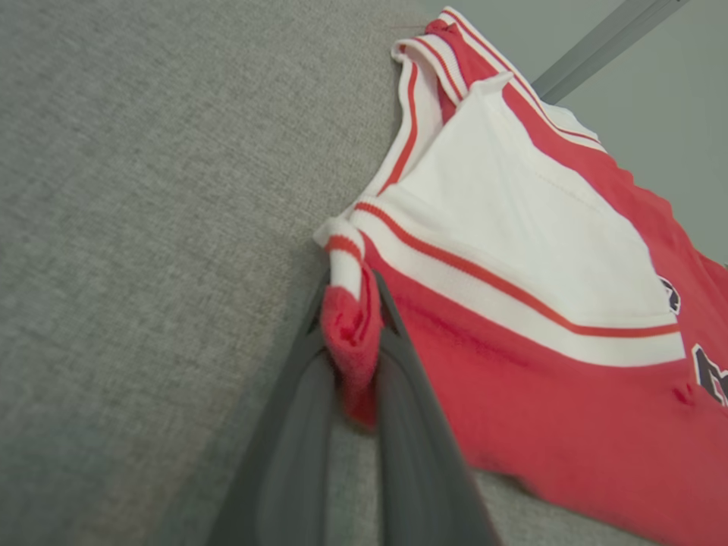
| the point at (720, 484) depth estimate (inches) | 6 |
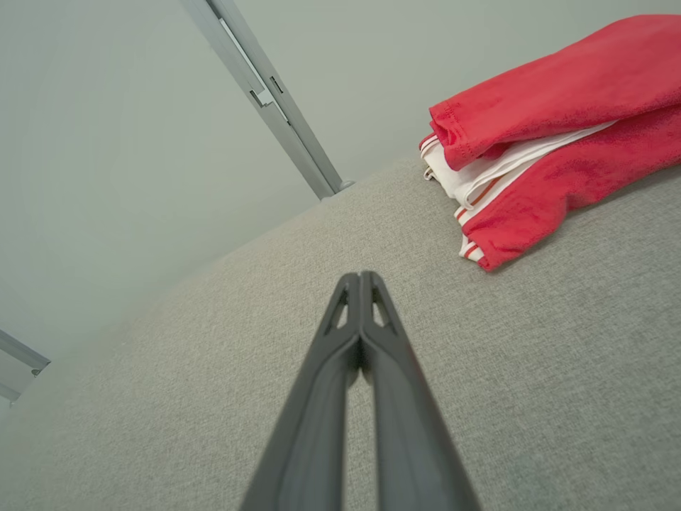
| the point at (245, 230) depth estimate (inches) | 32 |
